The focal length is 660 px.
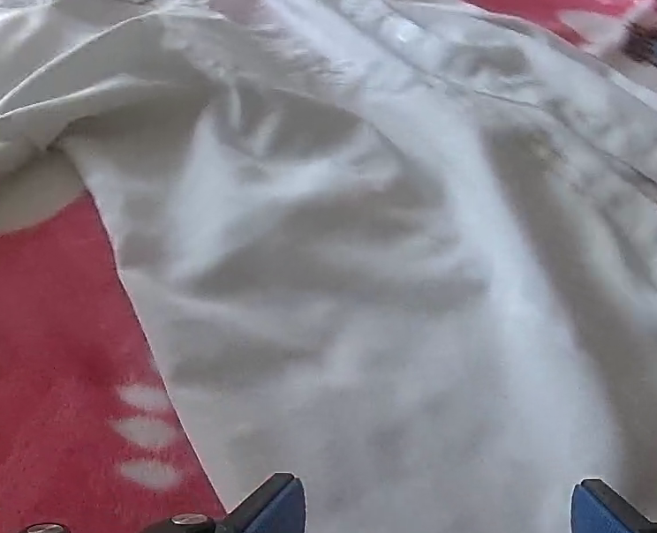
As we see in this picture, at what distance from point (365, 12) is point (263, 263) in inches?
9.58

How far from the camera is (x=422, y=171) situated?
0.274 meters

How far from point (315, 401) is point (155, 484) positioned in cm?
5.3

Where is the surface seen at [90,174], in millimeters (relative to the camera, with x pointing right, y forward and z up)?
(-105, 276, 41)

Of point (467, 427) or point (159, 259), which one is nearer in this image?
point (467, 427)

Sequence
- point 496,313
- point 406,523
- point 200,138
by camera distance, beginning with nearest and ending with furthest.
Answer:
point 406,523
point 496,313
point 200,138

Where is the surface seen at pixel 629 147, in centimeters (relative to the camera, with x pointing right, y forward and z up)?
(14.1, 29.1, 6.0)

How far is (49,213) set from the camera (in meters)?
0.266

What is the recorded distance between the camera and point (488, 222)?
0.244m

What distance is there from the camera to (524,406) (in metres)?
0.188

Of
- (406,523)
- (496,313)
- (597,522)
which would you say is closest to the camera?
(597,522)

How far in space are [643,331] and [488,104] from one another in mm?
148

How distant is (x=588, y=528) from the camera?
115mm

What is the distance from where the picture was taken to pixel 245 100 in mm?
299

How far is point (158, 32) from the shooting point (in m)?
0.319

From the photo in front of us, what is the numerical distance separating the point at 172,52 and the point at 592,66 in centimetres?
23.7

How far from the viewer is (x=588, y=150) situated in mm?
285

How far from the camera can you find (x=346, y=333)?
0.213m

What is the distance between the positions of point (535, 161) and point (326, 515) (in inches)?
7.13

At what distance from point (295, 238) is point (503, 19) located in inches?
9.41

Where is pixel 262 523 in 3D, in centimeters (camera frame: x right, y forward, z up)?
(-1.3, 10.9, -4.4)

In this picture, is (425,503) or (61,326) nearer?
(425,503)
